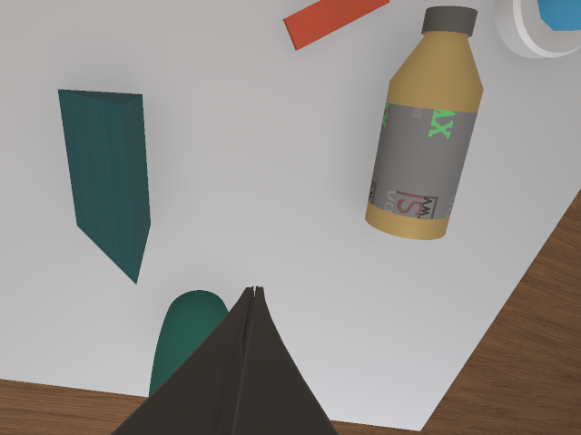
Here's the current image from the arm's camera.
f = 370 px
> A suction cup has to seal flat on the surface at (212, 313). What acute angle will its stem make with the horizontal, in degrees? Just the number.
5
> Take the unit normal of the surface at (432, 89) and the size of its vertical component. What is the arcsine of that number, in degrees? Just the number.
53
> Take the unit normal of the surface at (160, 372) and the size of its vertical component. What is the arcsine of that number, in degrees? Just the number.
1
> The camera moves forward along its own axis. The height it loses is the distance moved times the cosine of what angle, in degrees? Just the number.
26
